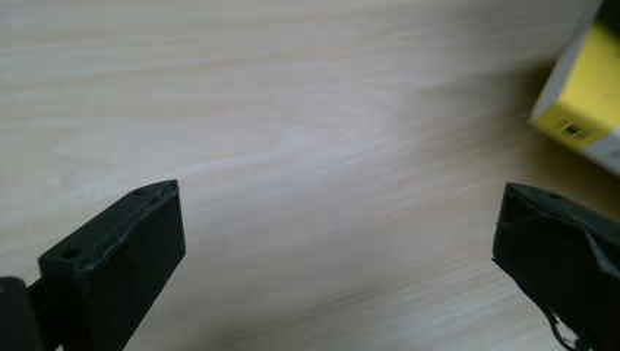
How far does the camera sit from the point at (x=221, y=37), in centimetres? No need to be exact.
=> Around 18 cm.
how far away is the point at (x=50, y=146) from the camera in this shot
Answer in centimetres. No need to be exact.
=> Around 14 cm.
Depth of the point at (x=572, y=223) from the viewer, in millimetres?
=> Around 64 mm.
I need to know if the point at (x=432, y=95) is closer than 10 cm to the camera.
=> Nope.
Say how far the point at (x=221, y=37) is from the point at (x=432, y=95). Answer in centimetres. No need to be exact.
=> Around 12 cm.
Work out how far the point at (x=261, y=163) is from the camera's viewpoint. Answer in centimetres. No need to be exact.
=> Around 15 cm.
